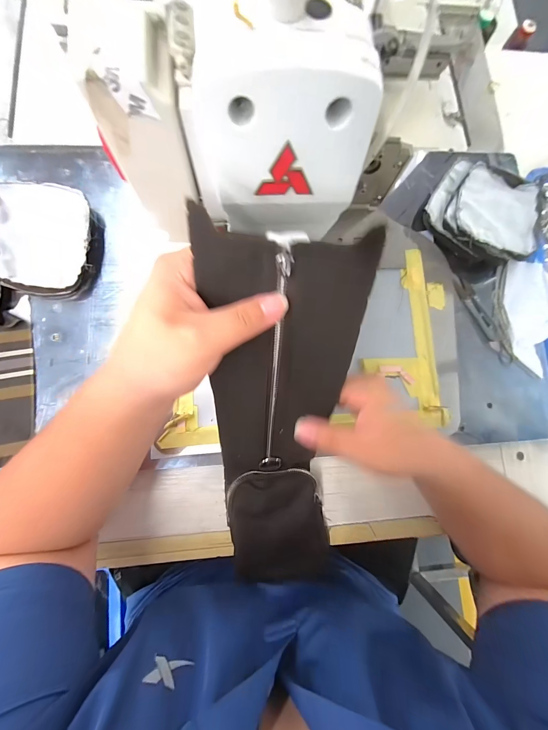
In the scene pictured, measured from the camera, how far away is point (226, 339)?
0.173 meters

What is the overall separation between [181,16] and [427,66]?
48.0cm

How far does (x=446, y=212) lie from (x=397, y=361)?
0.234 m

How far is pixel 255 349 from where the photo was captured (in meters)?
0.216

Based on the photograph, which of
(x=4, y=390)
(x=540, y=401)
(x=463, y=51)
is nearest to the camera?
(x=4, y=390)

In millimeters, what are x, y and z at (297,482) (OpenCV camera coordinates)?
(29, 143, 333)

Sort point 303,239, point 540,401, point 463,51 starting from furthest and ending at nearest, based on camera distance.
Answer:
point 463,51 → point 540,401 → point 303,239

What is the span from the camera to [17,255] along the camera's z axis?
1.127ft

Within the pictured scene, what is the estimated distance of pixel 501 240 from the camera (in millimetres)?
376

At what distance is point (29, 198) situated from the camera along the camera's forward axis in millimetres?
343

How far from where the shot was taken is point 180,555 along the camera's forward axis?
0.340 m

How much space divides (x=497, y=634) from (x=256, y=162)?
44.1 cm

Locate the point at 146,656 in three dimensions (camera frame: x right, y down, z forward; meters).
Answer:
(-0.099, 0.228, 0.213)

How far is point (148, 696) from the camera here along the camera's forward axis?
18.9 cm

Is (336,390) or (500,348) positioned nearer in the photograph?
(336,390)

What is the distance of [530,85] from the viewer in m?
0.531

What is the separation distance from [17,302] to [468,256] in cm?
62.8

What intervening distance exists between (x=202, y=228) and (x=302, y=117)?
78 mm

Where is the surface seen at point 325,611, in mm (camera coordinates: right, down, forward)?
(53, 251, 277)

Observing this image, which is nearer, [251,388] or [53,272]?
[251,388]

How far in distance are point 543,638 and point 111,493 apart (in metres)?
0.415

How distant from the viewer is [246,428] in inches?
11.76

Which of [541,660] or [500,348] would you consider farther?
[500,348]
